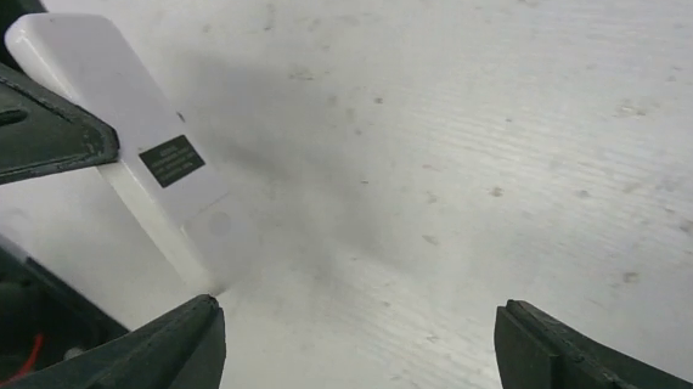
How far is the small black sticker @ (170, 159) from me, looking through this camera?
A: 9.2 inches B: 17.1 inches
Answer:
A: 9.2 inches
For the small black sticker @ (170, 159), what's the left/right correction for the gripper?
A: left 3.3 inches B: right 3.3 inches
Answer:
A: left 3.3 inches
